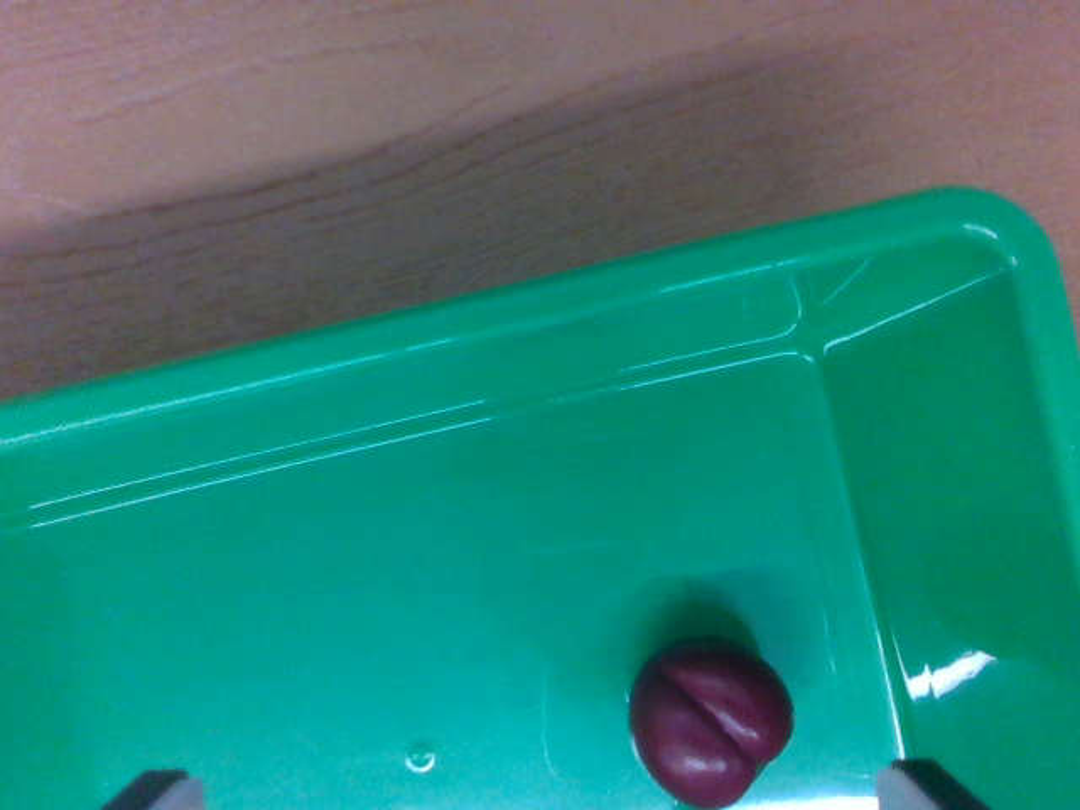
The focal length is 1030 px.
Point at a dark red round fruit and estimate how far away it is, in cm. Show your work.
Pixel: (711, 707)
Endpoints: (653, 776), (757, 656)
Size in pixels = √((757 − 653)² + (776 − 656)²) = 159 px
Real size ≈ 5.2 cm
Distance = focal length × real size / size in pixels = 1030 × 5.2 / 159 = 33.7 cm
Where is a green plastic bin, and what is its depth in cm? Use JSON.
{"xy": [368, 564], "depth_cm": 37.6}
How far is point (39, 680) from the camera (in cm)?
37.8
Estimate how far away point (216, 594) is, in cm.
37.6
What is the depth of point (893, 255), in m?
0.251
